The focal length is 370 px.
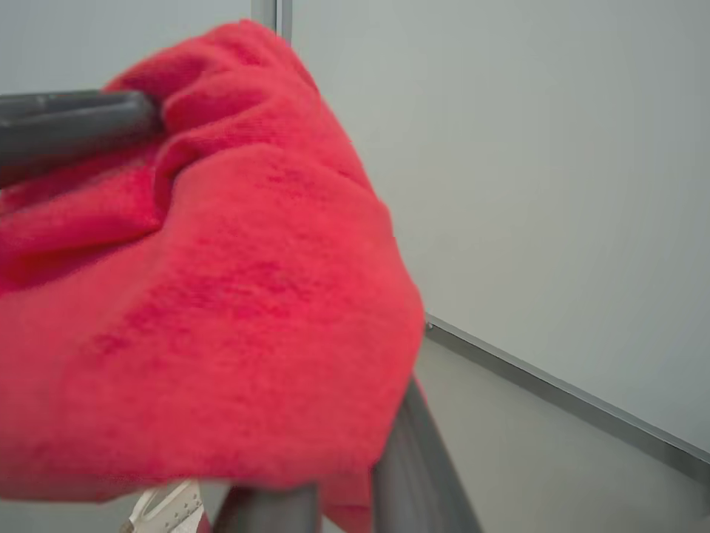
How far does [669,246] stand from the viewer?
1.617 feet

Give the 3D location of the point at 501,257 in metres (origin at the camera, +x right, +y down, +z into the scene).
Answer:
(0.244, -0.014, 0.624)

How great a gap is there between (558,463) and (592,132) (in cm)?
52.3

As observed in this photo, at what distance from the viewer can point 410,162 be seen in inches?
25.19

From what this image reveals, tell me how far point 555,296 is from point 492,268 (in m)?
0.105

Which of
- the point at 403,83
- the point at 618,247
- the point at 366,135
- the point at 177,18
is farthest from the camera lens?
the point at 366,135

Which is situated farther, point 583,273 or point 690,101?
point 583,273

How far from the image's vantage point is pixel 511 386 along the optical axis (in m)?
0.746

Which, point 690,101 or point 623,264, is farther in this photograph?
point 623,264

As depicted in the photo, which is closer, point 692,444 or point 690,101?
point 690,101

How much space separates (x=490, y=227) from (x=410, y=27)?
33.5 cm

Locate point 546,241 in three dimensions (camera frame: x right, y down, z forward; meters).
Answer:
(0.294, -0.038, 0.575)

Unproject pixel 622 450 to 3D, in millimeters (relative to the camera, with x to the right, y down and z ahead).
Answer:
(474, 326, 657)

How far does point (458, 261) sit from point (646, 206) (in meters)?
0.274

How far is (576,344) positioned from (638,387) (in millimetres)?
107

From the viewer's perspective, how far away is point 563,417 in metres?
0.702

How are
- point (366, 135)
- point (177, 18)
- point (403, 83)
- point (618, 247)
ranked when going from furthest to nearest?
point (366, 135) > point (403, 83) > point (618, 247) > point (177, 18)

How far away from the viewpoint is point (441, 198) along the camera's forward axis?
0.636 metres

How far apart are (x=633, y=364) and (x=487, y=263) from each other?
0.867 ft

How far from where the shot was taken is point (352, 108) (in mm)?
657

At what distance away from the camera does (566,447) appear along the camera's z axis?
648 millimetres

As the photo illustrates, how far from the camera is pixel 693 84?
1.368 feet

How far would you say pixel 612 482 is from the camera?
0.604 meters
